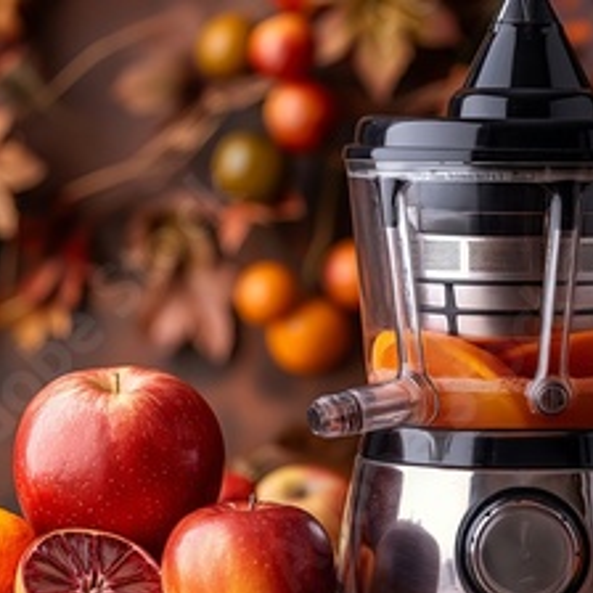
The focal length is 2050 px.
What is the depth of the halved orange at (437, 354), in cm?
131.8
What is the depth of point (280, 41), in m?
2.656
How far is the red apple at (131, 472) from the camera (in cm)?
136.6
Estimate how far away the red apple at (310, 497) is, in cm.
172.9
